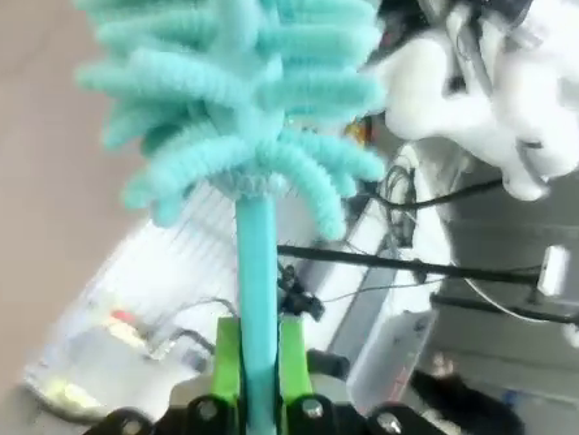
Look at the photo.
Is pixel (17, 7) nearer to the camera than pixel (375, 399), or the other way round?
pixel (17, 7)
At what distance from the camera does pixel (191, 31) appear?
9.2 centimeters
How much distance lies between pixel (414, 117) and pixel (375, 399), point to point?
73.7 centimeters
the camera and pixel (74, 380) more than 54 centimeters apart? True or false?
true
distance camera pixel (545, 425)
215.2 centimeters
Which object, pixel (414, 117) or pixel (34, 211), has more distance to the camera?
pixel (414, 117)
